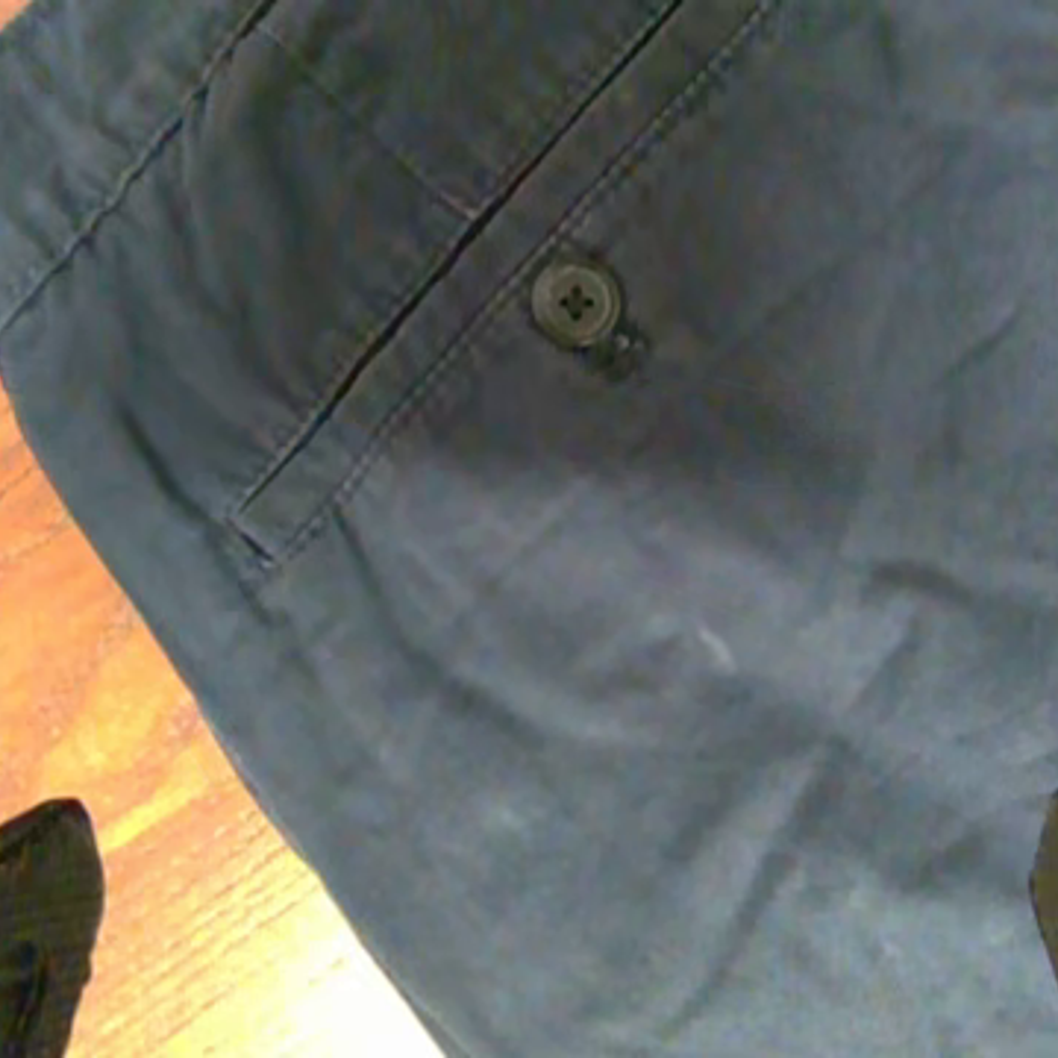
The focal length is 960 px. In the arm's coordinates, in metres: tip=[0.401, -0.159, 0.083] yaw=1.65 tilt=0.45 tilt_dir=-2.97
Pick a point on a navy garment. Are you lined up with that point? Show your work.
Navy garment: pixel (668, 630)
Spot straight below the gripper: (577, 729)
Offset right in the image: about 0.016 m
Offset up in the image: about 0.018 m
Image right, in the arm's axes = (cos(yaw), sin(yaw)) = (cos(1.65), sin(1.65)) = (-0.079, 0.997)
Image up, in the arm's axes = (-sin(yaw), cos(yaw)) = (-0.997, -0.079)
Move = offset right * image right + offset up * image up = 0.016 * (-0.079, 0.997) + 0.018 * (-0.997, -0.079) = (-0.019, 0.015) m
Target = tip + move = (0.401, -0.159) + (-0.019, 0.015) = (0.382, -0.144) m
Distance to move = sqrt((-0.019)^2 + 0.015^2) = 0.024 m
Lined up (within 0.02 m)? 0.024 >= 0.02, so no
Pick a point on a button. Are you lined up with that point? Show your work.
Button: pixel (577, 295)
Spot straight below the gripper: (577, 729)
Offset right in the image: about 0.000 m
Offset up in the image: about 0.075 m
Image right, in the arm's axes = (cos(yaw), sin(yaw)) = (cos(1.65), sin(1.65)) = (-0.079, 0.997)
Image up, in the arm's axes = (-sin(yaw), cos(yaw)) = (-0.997, -0.079)
Move = offset right * image right + offset up * image up = 0.000 * (-0.079, 0.997) + 0.075 * (-0.997, -0.079) = (-0.075, -0.006) m
Target = tip + move = (0.401, -0.159) + (-0.075, -0.006) = (0.326, -0.165) m
Distance to move = sqrt((-0.075)^2 + (-0.006)^2) = 0.075 m
Lined up (within 0.02 m)? 0.075 >= 0.02, so no
